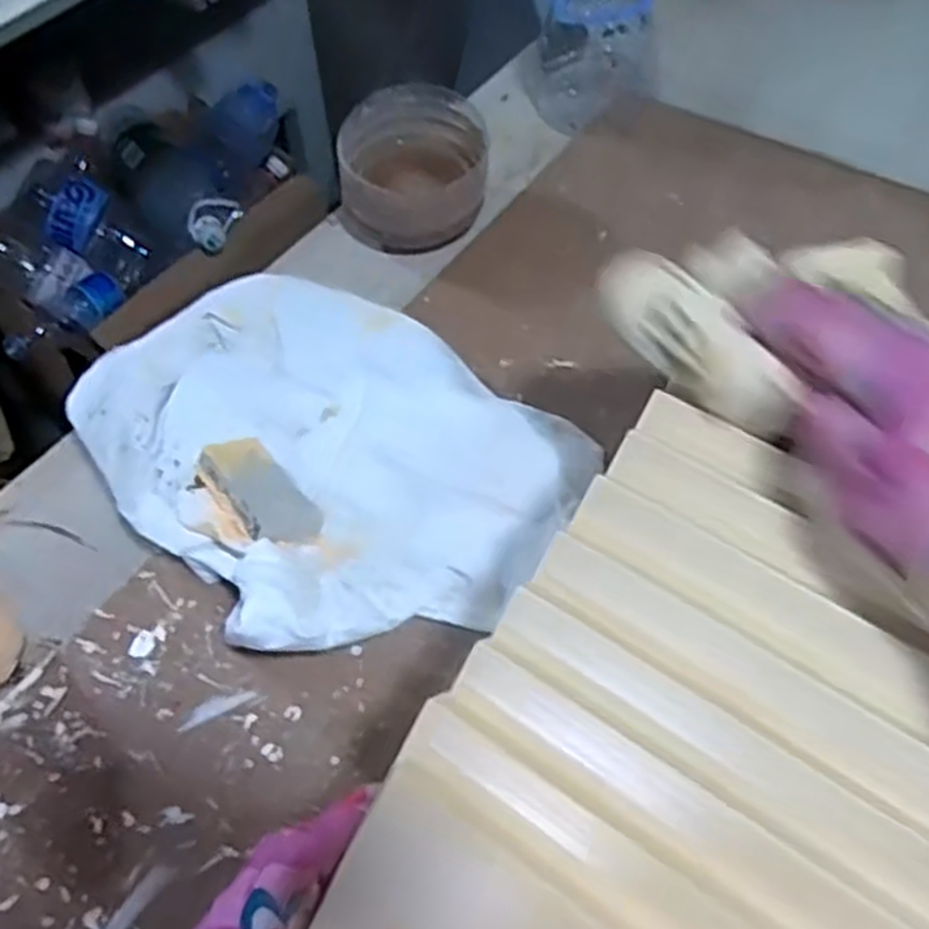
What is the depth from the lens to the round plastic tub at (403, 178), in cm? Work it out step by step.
Edge pixels: (412, 82), (412, 253)
True size across the line of sight ≈ 11.7 cm
Apparent size = 253 - 82 = 171 px
Focal length ≈ 910 px
Distance from the camera = focal length · true size / apparent size = 910 · 11.7 / 171 = 62.3 cm
